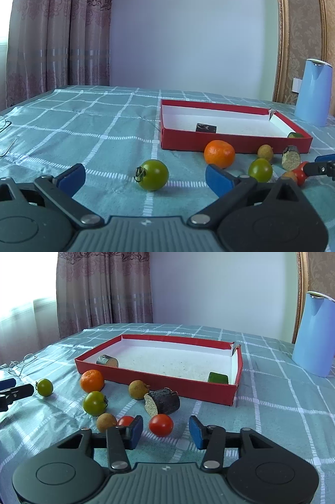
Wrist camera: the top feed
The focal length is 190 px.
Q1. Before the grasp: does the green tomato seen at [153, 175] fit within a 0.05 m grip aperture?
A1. yes

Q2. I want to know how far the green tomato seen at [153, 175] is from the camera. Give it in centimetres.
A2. 18.4 cm from the camera.

